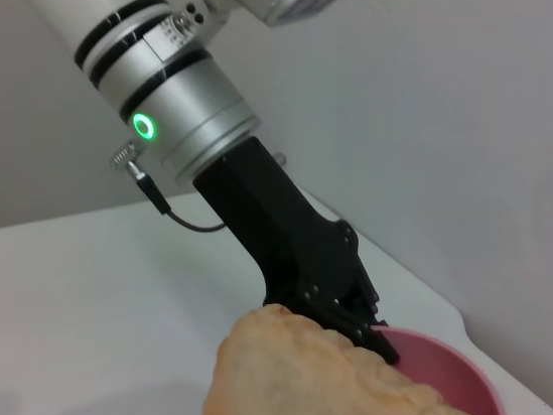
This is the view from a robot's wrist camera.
Which has the lower depth value, the spot at pixel (293, 130) or the spot at pixel (388, 320)?
A) the spot at pixel (388, 320) B) the spot at pixel (293, 130)
A)

Length of the straight line joining the spot at pixel (427, 226) and the spot at pixel (388, 320)?
A) 62mm B) 104mm
B)

Which one is farther, camera-wise: the spot at pixel (427, 226) or the spot at pixel (323, 166)?
A) the spot at pixel (427, 226) B) the spot at pixel (323, 166)
B)

Can you tell how far the spot at pixel (164, 250) is from the camera?
A) 313mm B) 1428mm C) 3049mm D) 669mm
D)

Is the camera closer to the spot at pixel (502, 322) than to the spot at pixel (133, 68)?
A) No B) Yes
A)

